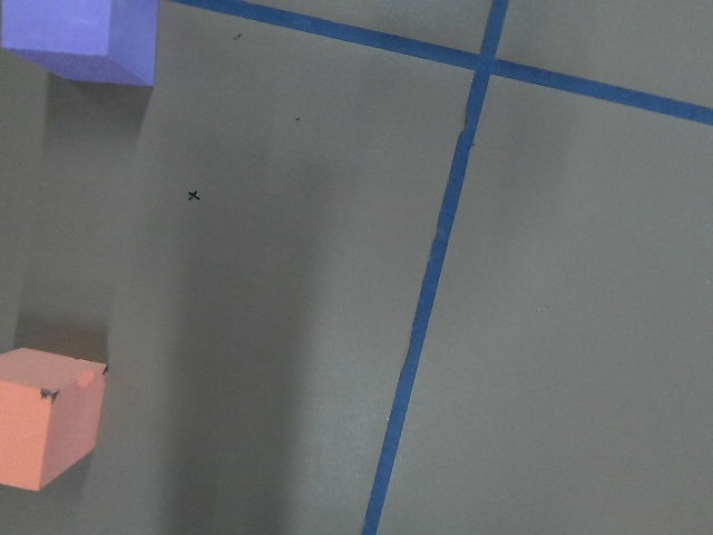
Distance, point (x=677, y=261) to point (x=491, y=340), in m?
0.131 m.

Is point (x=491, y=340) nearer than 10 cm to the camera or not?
No.

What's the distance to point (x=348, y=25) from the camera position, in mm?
328 mm.

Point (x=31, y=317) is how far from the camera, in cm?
34.4 cm.

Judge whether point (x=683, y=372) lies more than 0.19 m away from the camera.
Yes.

